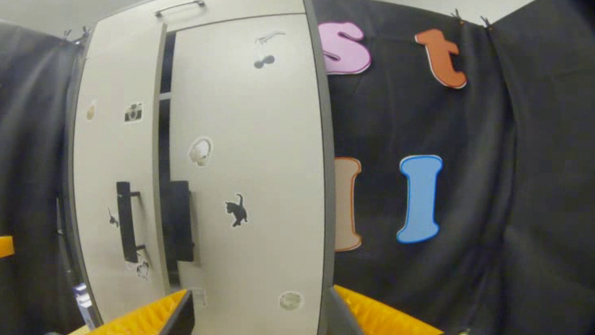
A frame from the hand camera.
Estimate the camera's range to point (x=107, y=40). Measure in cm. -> 40.5
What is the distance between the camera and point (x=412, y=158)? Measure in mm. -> 781
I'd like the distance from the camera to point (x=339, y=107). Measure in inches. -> 30.5
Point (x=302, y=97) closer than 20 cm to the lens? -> No
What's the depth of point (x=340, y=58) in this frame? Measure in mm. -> 769
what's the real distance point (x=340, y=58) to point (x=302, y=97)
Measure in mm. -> 487
